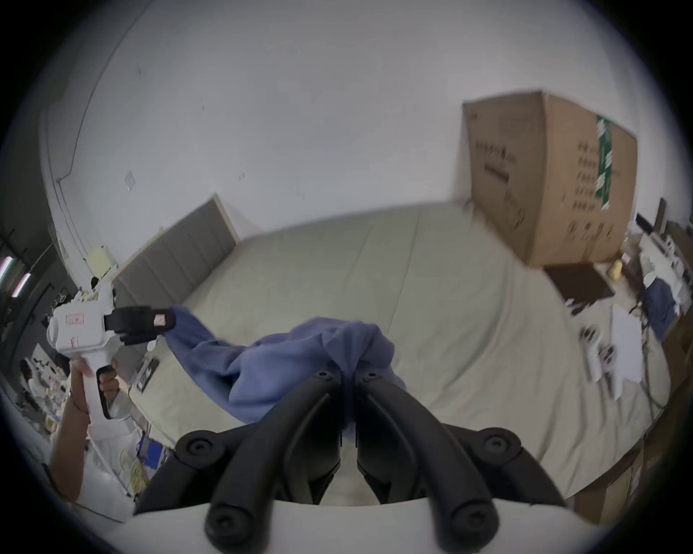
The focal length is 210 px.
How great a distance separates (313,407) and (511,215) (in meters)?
0.77

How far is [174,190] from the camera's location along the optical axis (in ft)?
3.76

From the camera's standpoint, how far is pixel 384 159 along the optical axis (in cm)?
88.5

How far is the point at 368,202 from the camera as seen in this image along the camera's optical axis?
104.2cm

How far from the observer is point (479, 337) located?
36.4 centimetres

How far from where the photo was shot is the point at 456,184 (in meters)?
0.89

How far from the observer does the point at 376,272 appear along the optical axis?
62.4 centimetres

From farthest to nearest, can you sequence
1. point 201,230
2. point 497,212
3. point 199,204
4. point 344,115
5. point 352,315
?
point 199,204, point 201,230, point 344,115, point 497,212, point 352,315

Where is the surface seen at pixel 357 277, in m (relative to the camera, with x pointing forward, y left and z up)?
(0.630, -0.034, -0.001)

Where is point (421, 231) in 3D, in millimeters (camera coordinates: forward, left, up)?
(752, -294, 178)

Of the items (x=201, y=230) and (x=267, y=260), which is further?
(x=201, y=230)

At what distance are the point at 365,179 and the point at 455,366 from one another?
0.93m

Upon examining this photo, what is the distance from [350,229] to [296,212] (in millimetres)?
423

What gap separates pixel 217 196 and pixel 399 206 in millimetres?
1163

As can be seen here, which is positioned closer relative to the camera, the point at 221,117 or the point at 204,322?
the point at 204,322

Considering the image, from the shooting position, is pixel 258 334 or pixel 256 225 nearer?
pixel 258 334

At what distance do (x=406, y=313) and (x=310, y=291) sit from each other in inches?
12.21

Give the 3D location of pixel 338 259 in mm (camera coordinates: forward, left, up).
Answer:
(742, 28, 65)

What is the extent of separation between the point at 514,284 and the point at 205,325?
3.344ft

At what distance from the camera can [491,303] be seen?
0.42 meters

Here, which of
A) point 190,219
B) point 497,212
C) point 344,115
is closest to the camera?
point 497,212

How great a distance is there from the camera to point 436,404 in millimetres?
294

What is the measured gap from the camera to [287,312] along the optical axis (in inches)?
23.10
